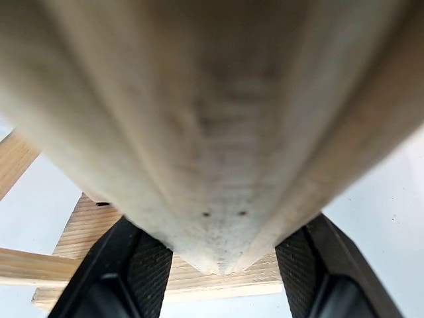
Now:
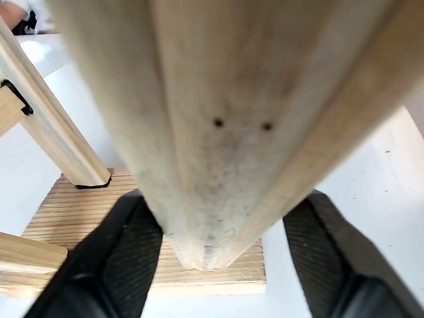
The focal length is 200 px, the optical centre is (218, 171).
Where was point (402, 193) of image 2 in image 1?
out of view
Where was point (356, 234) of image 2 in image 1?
on the gripper
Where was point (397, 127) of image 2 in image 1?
out of view
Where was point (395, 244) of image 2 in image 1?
out of view
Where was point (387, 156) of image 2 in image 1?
out of view
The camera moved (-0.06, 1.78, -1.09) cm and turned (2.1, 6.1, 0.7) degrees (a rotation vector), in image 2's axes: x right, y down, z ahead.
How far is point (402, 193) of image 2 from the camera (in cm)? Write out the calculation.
In image 1: out of view, so can't triangulate
Depth ≈ 22.7 cm
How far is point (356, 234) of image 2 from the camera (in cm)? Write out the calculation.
In image 1: it moves with the camera, so can't triangulate
Depth ≈ 5.7 cm
